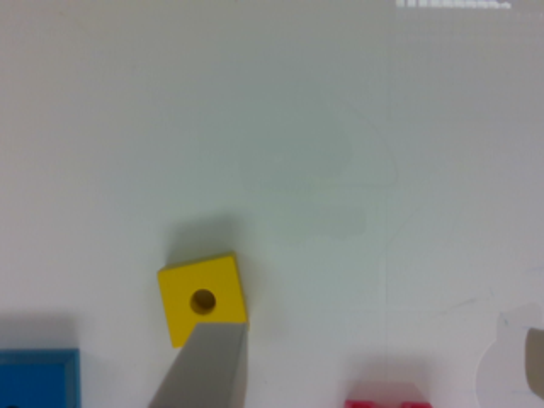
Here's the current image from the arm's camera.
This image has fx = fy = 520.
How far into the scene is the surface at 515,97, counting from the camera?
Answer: The camera is 358 mm from the surface at 515,97.
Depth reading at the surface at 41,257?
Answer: I'd say 358 mm.
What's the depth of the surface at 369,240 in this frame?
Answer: Close to 361 mm.
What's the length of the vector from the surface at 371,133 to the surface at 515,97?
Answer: Looks like 101 mm.
